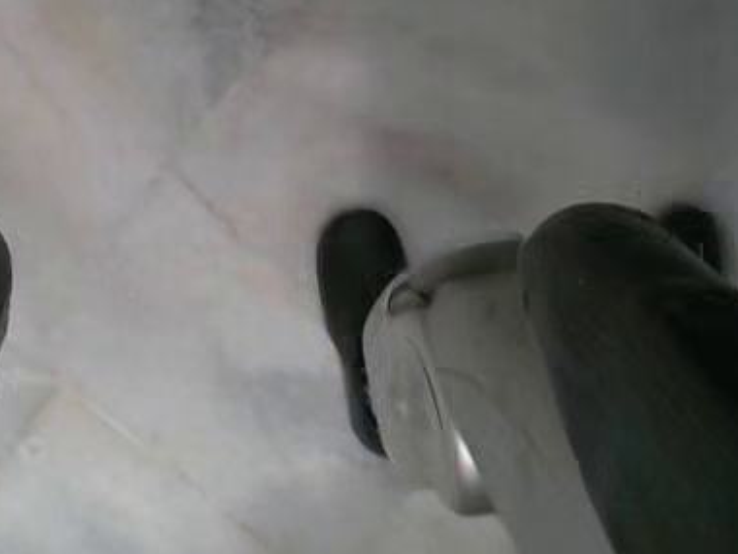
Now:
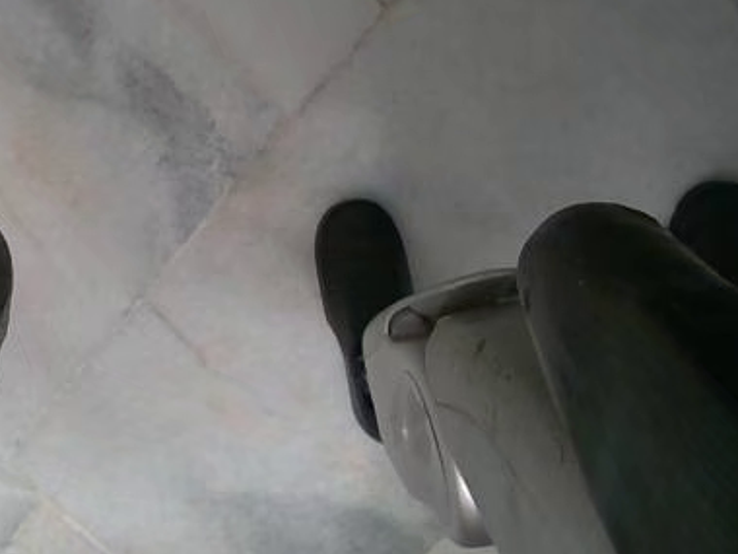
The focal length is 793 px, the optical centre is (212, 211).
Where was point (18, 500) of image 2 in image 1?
[40, 387]
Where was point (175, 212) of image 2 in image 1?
[205, 77]
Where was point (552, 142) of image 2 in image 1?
[591, 0]
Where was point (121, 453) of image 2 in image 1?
[148, 333]
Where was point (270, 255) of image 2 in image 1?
[304, 121]
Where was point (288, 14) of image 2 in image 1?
out of view
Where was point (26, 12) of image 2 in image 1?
out of view
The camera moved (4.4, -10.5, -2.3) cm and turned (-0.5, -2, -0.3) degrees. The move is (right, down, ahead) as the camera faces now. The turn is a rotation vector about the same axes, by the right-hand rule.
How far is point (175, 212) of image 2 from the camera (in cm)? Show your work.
In image 1: (205, 77)
Lens distortion: small
With the camera's turn undone = (205, 77) rotated by (0.5, 2, 0.3) degrees = (233, 70)
Parallax in y = 70 - 212 = -142 px
Pixels from centre = 70 - 211 = -141 px
Depth = (focal length * move down - pixels from centre * move ahead) / parallax = (793 * (-10.5) - (-141) * (-2.3)) / (-142) = (-8326.5 - 324.3) / (-142) = -8650.8 / (-142) = 60.9 cm
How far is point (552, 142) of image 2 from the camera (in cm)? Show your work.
In image 1: (591, 0)
Lens distortion: small
With the camera's turn undone = (591, 0) rotated by (0.5, 2, 0.3) degrees = (628, -9)
Parallax in y = -9 - 142 = -151 px
Pixels from centre = -9 - 211 = -220 px
Depth = (focal length * move down - pixels from centre * move ahead) / parallax = (793 * (-10.5) - (-220) * (-2.3)) / (-151) = (-8326.5 - 506) / (-151) = -8832.5 / (-151) = 58.5 cm
